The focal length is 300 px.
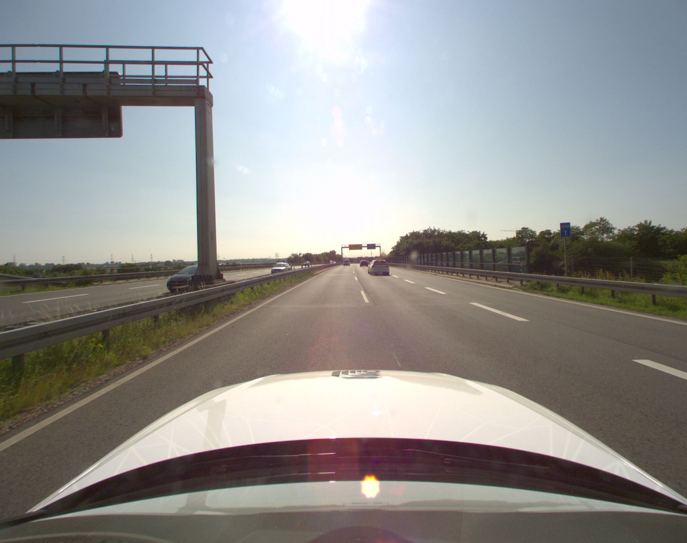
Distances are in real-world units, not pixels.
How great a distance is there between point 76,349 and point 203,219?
5.27 m

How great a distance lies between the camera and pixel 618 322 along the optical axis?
6948mm

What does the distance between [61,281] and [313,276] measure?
17.2 meters

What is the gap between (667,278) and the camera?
10.4 m

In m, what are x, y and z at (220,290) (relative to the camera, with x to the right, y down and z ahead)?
(-3.61, 0.53, 8.93)

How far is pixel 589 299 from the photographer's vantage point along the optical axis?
1039cm

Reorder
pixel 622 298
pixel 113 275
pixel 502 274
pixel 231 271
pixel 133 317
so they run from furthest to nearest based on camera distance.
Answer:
pixel 231 271 → pixel 113 275 → pixel 502 274 → pixel 622 298 → pixel 133 317

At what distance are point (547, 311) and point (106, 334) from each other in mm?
10344

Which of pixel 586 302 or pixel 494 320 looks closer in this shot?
pixel 494 320

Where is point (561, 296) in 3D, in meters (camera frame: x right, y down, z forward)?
(8.69, 0.97, 11.64)

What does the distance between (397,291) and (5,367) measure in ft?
40.1

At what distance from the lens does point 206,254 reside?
29.9ft

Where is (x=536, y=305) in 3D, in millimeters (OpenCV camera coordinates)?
(6408, 1091, 9770)

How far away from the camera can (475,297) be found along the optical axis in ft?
38.5

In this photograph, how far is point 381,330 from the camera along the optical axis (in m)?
6.37

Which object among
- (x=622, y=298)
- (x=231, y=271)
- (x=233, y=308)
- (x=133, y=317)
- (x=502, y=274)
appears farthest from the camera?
(x=231, y=271)

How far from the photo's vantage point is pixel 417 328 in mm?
6623

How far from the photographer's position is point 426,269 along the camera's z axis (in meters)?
36.5

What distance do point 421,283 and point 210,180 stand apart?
13613mm

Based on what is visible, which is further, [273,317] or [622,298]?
[622,298]

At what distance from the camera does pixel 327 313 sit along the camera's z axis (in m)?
8.52

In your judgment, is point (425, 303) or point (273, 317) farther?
point (425, 303)

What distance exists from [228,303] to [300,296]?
11.9ft
